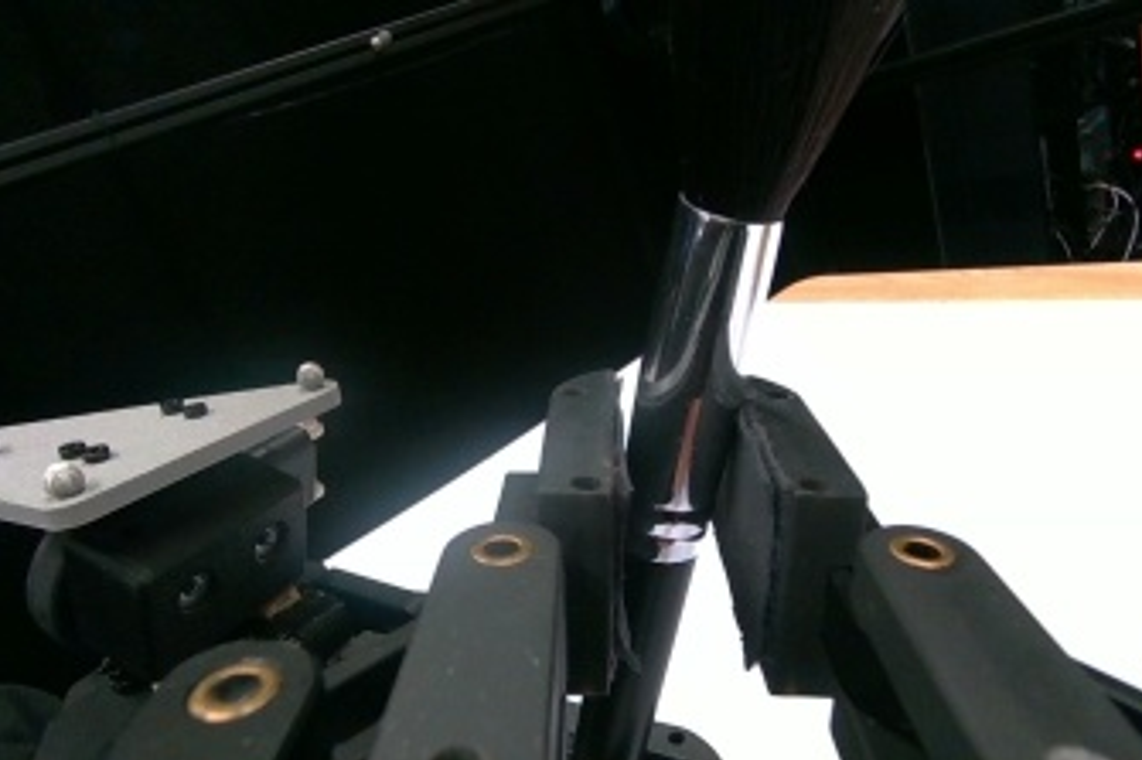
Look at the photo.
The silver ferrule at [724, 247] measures 1.2 cm across.
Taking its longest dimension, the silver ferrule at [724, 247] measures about 4.4 cm.
